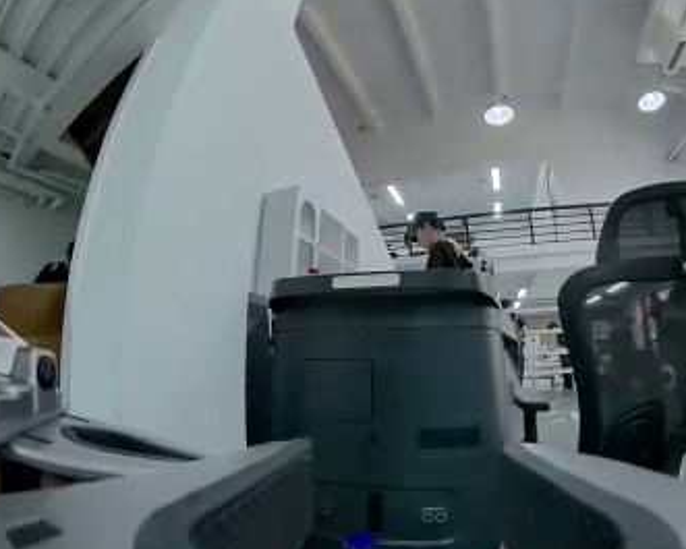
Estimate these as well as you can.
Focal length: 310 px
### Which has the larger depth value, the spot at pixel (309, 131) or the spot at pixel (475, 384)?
spot at pixel (309, 131)

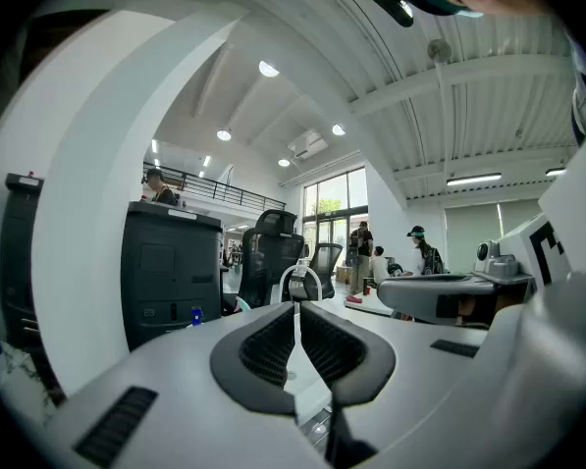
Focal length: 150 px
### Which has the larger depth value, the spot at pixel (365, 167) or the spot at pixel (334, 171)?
spot at pixel (334, 171)

